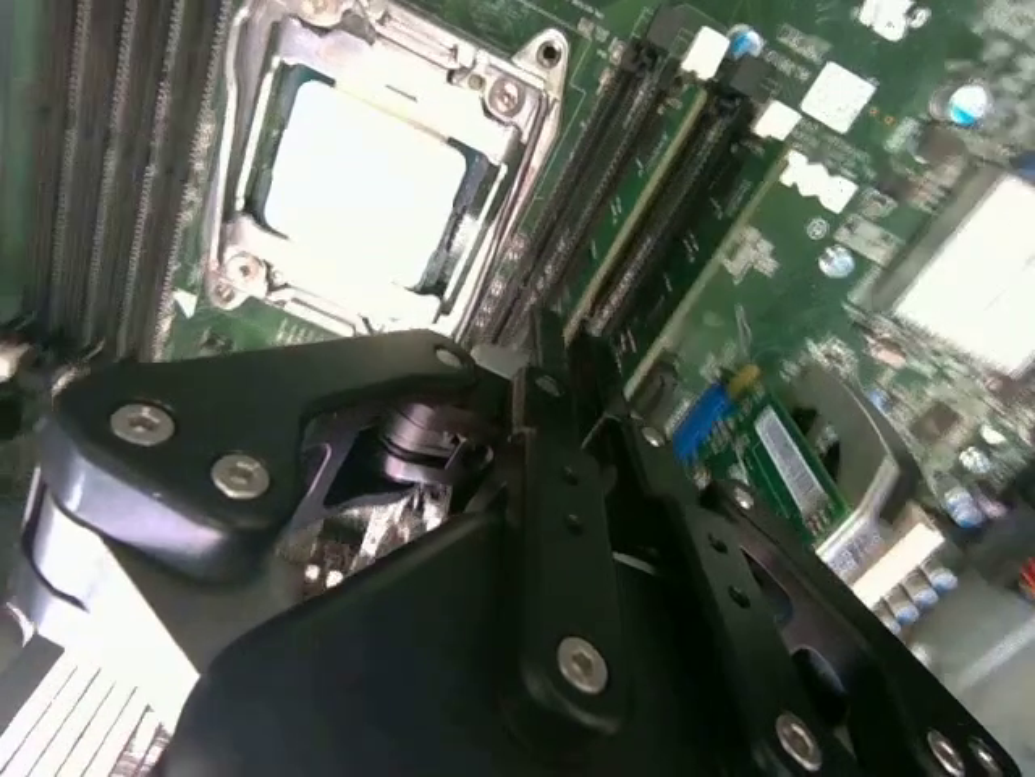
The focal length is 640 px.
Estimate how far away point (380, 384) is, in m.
0.101
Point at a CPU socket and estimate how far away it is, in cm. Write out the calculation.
Position in the image: (385, 149)
Endpoints: (221, 147), (529, 192)
Apparent size = √((529 - 221)² + (192 - 147)²) = 311 px
Real size ≈ 7.8 cm
Distance = focal length · real size / apparent size = 640 · 7.8 / 311 = 16.1 cm
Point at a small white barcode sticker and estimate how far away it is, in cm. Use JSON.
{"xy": [806, 492], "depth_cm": 13.9}
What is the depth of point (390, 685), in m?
0.062
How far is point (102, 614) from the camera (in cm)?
7.3
